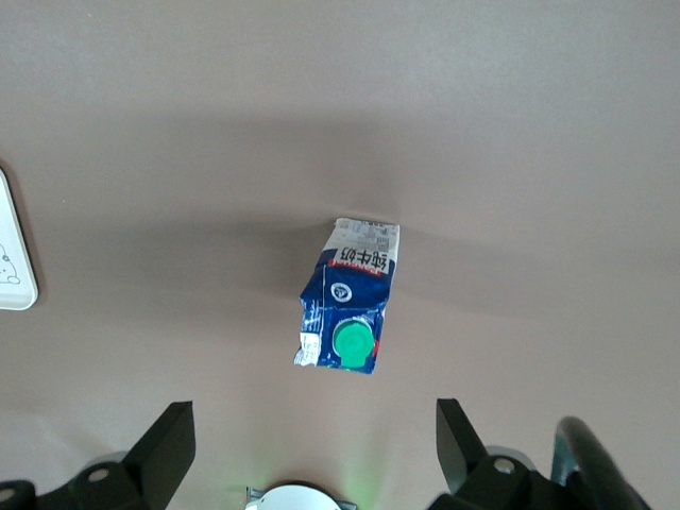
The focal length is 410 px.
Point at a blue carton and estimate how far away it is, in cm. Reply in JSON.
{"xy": [345, 294], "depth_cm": 32.5}
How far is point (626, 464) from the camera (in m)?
0.58
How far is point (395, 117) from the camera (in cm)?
44.1
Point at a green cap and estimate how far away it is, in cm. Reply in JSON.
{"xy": [353, 335], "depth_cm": 31.4}
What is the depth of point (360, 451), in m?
0.63
